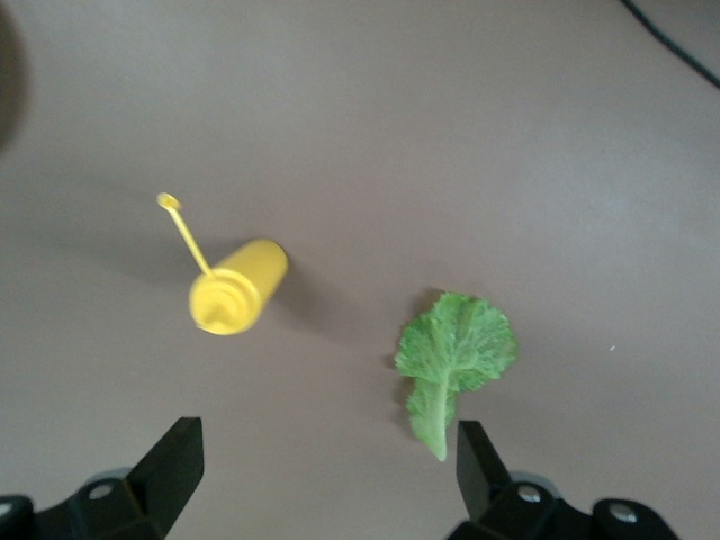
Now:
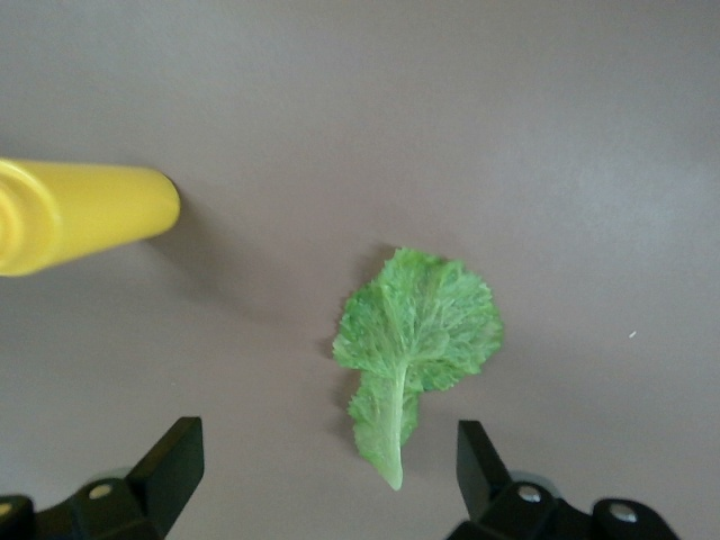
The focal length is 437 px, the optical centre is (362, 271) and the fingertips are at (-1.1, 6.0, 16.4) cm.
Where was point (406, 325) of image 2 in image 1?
[448, 346]
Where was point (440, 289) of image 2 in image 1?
[472, 320]
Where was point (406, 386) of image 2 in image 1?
[447, 388]
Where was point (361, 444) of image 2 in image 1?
[416, 430]
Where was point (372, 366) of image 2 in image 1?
[424, 374]
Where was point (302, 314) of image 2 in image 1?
[372, 338]
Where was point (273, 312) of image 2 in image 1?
[352, 337]
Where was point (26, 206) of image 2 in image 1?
[247, 296]
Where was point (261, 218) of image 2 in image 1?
[345, 272]
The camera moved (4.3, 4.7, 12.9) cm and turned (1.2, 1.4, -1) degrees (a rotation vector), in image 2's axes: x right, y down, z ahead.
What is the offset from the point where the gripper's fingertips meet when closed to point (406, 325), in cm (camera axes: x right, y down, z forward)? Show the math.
In image 1: (448, 346)
Lens distortion: small
Corrected for the turn = (448, 346) rotated by (-1.2, -1.4, 1) degrees = (436, 356)
Disparity in y = 356 - 325 = 31 px
Pixels from centre = 356 - 271 = 85 px
Depth = (focal length * move down - pixels from centre * move ahead) / disparity = (437 * 4.7 - 85 * 12.9) / 31 = (2053.9 - 1096.5) / 31 = 957.4 / 31 = 30.9 cm
Right of the camera = (x - centre x) * depth / focal length = (406 - 362) * 30.9 / 437 = 3.1 cm
Down from the camera = (y - centre y) * depth / focal length = (325 - 271) * 30.9 / 437 = 3.8 cm
Offset = (right, down, depth) - fingertips = (3.1, 3.8, 30.9) - (-1.1, 6.0, 16.4) = (4.2, -2.2, 14.5) cm
Between the fingers? no
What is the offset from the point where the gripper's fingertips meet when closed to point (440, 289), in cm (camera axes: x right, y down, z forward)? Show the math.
In image 1: (472, 320)
Lens distortion: small
Corrected for the turn = (472, 320) rotated by (-1.2, -1.4, 1) degrees = (460, 331)
Disparity in y = 331 - 289 = 42 px
Pixels from centre = 331 - 271 = 60 px
Depth = (focal length * move down - pixels from centre * move ahead) / disparity = (437 * 4.7 - 60 * 12.9) / 42 = (2053.9 - 774) / 42 = 1279.9 / 42 = 30.5 cm
Right of the camera = (x - centre x) * depth / focal length = (440 - 362) * 30.5 / 437 = 5.4 cm
Down from the camera = (y - centre y) * depth / focal length = (289 - 271) * 30.5 / 437 = 1.3 cm
Offset = (right, down, depth) - fingertips = (5.4, 1.3, 30.5) - (-1.1, 6.0, 16.4) = (6.5, -4.7, 14.1) cm
Between the fingers? no
